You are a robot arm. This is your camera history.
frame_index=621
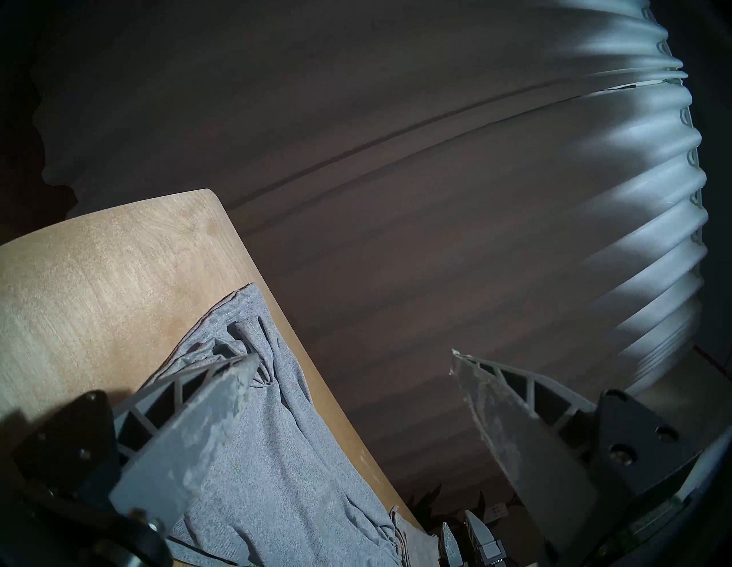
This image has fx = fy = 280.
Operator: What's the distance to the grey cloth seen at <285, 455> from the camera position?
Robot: Approx. 0.242m
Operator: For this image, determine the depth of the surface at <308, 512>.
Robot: Approx. 0.216m
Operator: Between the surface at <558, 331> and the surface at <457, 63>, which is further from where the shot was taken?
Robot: The surface at <558, 331>
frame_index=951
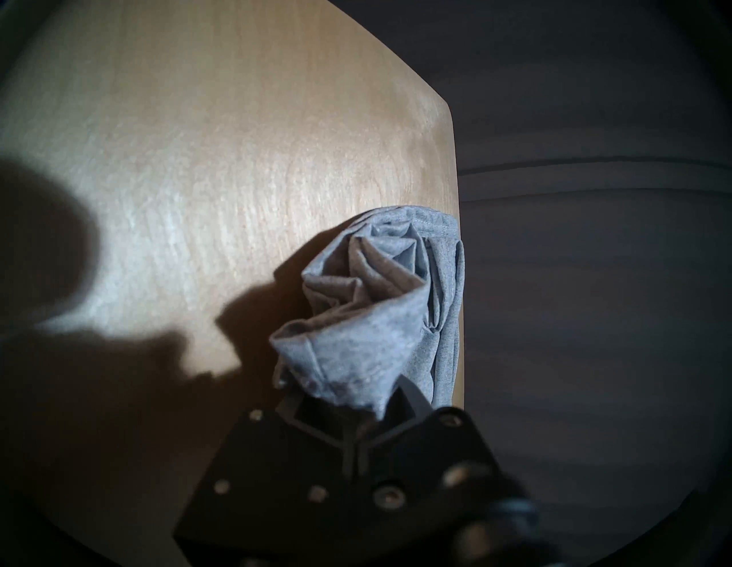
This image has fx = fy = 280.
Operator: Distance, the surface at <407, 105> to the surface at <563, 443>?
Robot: Approx. 1.069m
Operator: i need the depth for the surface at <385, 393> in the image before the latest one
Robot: Approx. 1.139m
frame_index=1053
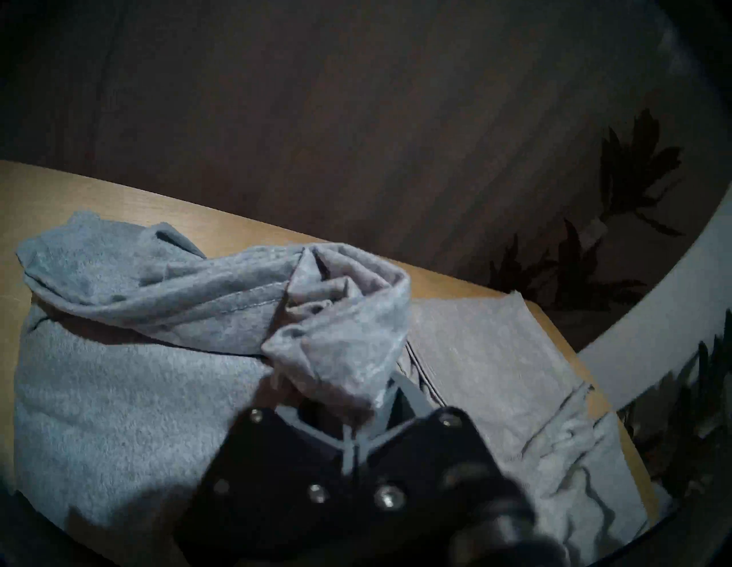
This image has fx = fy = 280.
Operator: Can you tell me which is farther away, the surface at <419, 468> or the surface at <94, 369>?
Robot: The surface at <94, 369>
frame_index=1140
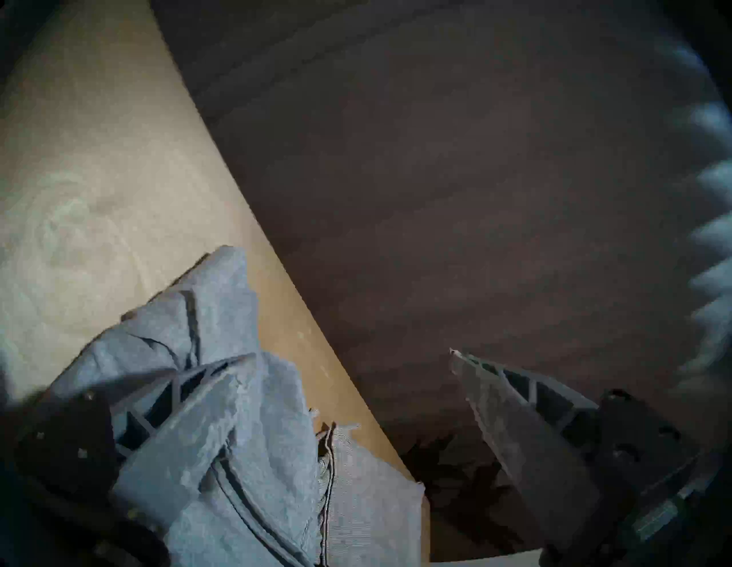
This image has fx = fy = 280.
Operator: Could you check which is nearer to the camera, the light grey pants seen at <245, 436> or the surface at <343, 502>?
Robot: The light grey pants seen at <245, 436>
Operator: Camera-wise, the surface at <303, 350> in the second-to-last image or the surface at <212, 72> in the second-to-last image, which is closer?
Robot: The surface at <303, 350> in the second-to-last image
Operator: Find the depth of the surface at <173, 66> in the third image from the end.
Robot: Approx. 0.063m
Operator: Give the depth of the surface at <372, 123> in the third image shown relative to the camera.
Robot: Approx. 0.758m
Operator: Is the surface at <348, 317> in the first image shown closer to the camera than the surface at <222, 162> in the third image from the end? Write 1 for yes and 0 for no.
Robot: 0
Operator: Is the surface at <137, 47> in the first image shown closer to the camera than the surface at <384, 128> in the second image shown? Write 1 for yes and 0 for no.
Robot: 0
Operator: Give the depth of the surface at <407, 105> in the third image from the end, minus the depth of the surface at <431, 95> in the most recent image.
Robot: -0.462m
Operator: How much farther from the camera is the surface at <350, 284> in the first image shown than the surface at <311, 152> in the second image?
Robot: 0.848m
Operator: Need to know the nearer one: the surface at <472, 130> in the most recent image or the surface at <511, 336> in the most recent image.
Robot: The surface at <472, 130> in the most recent image
